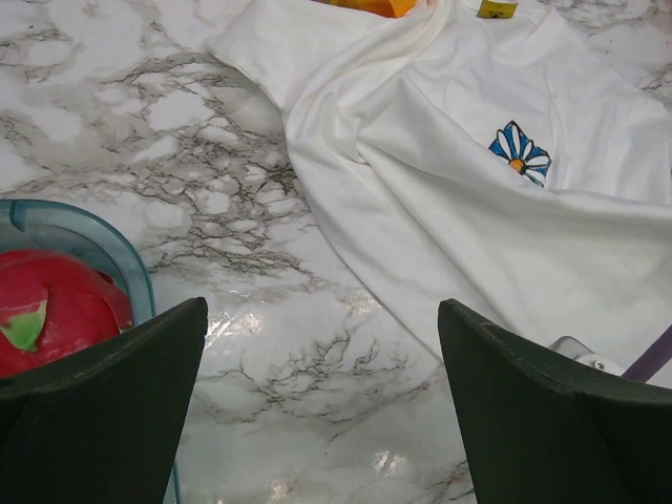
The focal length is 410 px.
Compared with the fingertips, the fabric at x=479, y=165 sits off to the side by 131 millimeters to the right.
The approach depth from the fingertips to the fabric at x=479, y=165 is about 213 millimeters.
